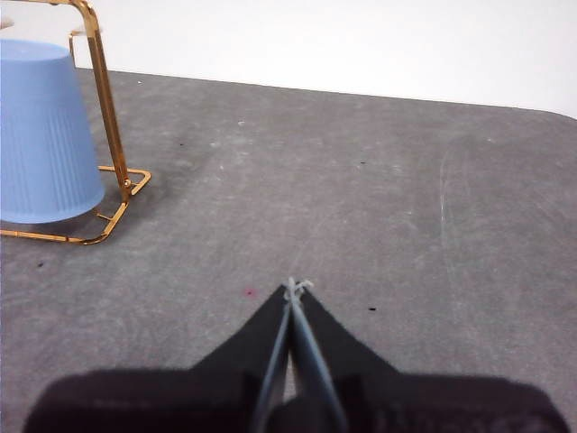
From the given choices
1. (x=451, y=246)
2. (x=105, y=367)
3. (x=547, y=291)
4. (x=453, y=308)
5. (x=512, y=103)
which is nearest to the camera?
(x=105, y=367)

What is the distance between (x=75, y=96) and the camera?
279mm

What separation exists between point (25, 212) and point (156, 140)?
0.806ft

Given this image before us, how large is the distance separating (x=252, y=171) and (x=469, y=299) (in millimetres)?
257

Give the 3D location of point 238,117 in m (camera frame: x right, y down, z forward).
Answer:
(-0.083, -0.141, 0.588)

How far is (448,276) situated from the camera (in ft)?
1.077

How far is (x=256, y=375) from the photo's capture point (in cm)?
7.1

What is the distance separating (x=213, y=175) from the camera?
0.440 metres

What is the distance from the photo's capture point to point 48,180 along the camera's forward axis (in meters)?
0.275

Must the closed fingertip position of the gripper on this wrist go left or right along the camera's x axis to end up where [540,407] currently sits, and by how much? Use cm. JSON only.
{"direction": "right", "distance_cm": 3.2}

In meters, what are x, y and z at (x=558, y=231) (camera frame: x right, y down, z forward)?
(0.254, 0.016, 0.395)

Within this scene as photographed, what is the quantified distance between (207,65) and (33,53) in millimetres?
500

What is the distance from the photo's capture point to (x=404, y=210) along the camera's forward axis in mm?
408

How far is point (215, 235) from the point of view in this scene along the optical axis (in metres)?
0.352

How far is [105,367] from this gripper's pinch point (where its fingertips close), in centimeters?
16.5

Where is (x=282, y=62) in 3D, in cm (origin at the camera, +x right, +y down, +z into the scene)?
(-2.3, -26.7, 71.3)

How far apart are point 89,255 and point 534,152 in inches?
21.67

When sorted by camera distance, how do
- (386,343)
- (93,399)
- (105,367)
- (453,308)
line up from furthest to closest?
(453,308) > (386,343) > (105,367) > (93,399)

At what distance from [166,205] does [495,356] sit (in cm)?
29.7

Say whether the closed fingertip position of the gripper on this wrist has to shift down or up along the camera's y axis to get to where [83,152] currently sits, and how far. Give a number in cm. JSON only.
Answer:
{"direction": "up", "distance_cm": 7.1}

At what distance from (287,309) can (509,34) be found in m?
0.719

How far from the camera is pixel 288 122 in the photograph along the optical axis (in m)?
0.588

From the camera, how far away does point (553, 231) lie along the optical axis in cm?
39.4

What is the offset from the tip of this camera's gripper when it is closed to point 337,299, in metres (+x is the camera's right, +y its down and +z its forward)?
(0.031, 0.036, 0.165)

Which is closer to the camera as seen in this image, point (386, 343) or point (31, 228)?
point (386, 343)

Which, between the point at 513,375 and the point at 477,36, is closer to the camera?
the point at 513,375

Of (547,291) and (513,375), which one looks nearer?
(513,375)
